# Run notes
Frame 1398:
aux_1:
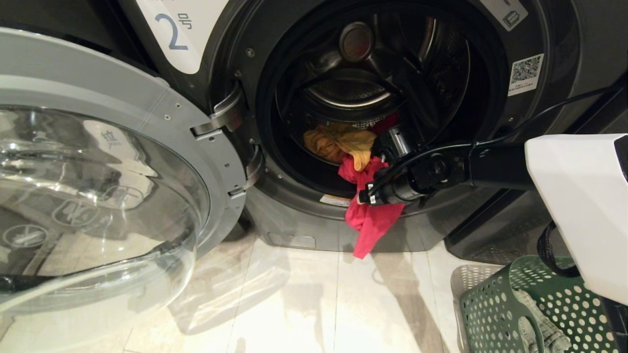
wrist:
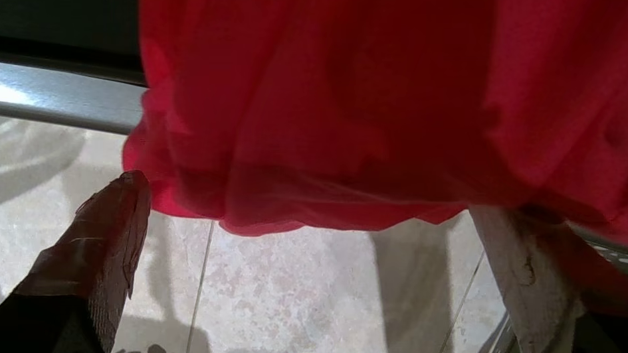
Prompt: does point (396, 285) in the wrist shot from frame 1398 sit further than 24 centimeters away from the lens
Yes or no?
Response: yes

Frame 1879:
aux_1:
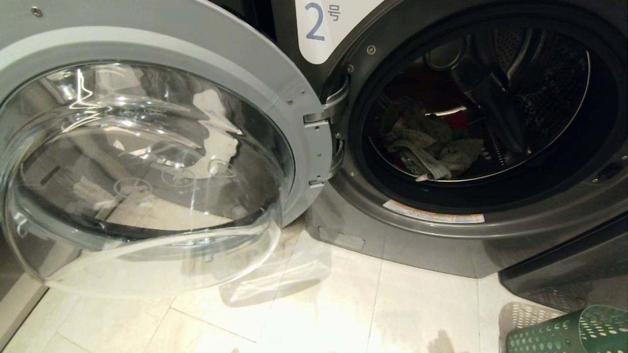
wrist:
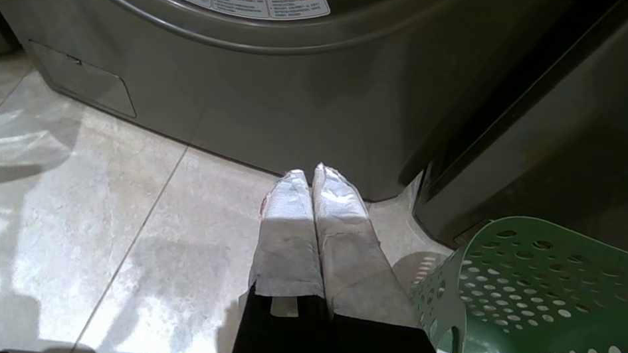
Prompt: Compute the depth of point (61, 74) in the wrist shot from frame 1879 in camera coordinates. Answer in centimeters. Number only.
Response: 68.5

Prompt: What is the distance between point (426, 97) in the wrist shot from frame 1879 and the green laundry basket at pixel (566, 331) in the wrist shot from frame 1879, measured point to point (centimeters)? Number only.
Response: 38.9

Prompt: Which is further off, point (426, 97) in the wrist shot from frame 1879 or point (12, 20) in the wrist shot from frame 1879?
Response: point (12, 20) in the wrist shot from frame 1879

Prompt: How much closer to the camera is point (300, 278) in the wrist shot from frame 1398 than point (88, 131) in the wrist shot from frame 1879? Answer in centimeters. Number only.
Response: 18.4

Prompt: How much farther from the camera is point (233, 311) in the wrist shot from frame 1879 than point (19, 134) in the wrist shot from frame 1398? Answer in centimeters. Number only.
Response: 15.0

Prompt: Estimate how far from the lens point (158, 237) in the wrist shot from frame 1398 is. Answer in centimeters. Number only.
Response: 53.9

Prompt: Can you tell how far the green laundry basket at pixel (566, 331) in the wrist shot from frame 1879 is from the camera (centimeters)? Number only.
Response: 60.5

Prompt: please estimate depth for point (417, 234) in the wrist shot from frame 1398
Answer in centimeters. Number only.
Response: 54.1

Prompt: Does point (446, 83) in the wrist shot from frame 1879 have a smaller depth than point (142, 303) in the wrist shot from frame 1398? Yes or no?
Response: yes

